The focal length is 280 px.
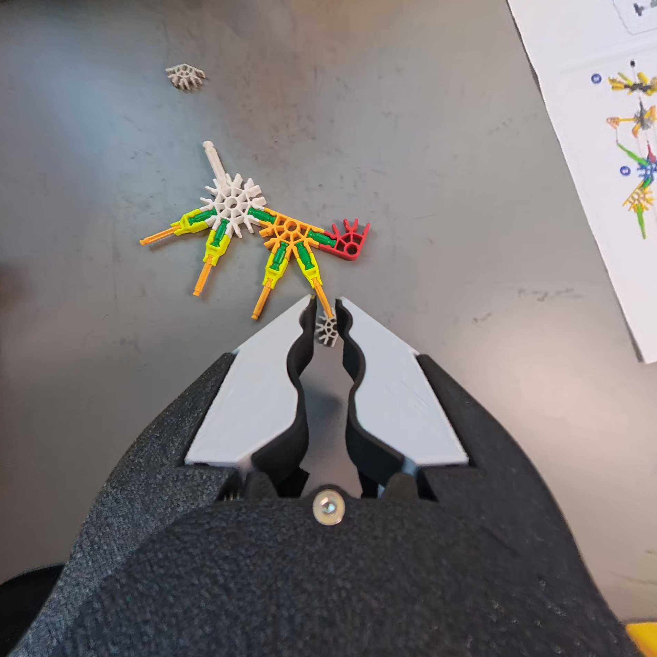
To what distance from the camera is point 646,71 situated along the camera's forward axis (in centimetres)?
17.7

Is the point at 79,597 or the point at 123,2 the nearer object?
the point at 79,597

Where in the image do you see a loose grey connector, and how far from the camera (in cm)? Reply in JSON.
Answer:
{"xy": [185, 75], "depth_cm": 17.6}

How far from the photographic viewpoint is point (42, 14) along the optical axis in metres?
0.181

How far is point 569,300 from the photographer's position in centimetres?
16.6

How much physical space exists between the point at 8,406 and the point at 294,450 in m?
0.197

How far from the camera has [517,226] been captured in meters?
0.169

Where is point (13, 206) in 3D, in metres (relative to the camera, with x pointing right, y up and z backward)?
(-0.193, 0.075, -0.171)

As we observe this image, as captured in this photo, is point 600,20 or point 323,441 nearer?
point 323,441

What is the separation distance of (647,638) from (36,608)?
30.5 centimetres

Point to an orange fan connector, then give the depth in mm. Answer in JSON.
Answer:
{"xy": [289, 231], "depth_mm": 163}

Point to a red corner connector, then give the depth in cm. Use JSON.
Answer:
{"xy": [348, 242], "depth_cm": 16.4}

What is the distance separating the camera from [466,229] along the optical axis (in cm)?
17.0

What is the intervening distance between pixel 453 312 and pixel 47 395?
24.2 cm

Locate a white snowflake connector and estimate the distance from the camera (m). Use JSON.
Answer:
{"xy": [232, 204], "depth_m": 0.172}

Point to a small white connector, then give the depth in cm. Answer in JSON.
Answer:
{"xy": [327, 326], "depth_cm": 16.4}

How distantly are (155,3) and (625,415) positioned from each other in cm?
38.7

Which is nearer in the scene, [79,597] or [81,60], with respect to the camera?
[79,597]

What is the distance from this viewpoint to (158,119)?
0.176m

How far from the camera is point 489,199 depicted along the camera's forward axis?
17.1 cm

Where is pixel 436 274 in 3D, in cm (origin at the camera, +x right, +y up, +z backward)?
(6.5, 3.3, -16.7)

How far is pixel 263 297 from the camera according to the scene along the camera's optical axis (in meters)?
0.162
